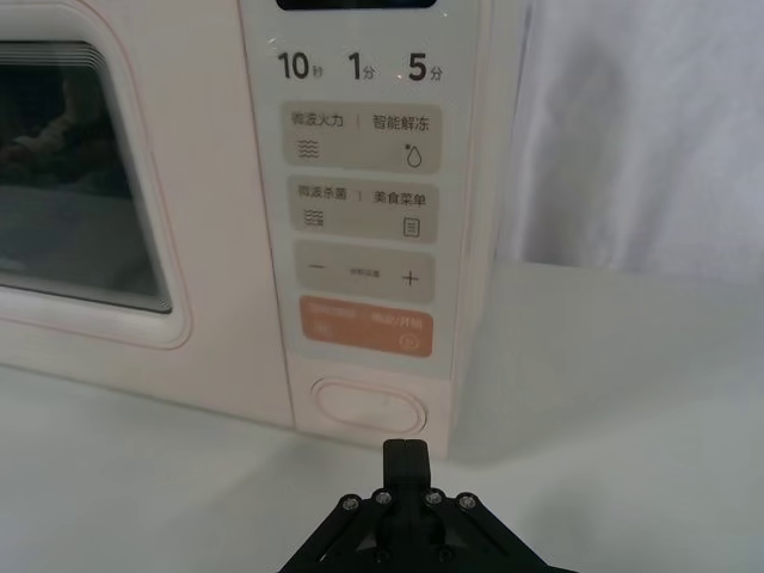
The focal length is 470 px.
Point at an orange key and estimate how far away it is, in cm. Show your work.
Pixel: (364, 331)
Endpoints: (301, 316), (432, 336)
Size in pixels = √((432 - 301)² + (336 - 316)²) = 133 px
Physical size ≈ 5.9 cm
Depth = focal length × physical size / size in pixels = 470 × 5.9 / 133 = 20.8 cm
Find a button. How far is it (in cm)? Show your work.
Pixel: (368, 410)
Endpoints: (312, 394), (424, 418)
Size in pixels = √((424 - 312)² + (418 - 394)²) = 115 px
Physical size ≈ 5.6 cm
Depth = focal length × physical size / size in pixels = 470 × 5.6 / 115 = 22.9 cm
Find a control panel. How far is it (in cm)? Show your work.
Pixel: (364, 228)
Endpoints: (263, 176), (468, 191)
Size in pixels = √((468 - 263)² + (191 - 176)²) = 206 px
Physical size ≈ 7.8 cm
Depth = focal length × physical size / size in pixels = 470 × 7.8 / 206 = 17.8 cm
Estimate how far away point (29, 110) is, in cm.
20.2
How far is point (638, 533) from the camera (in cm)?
21.6
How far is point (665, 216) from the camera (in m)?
0.47
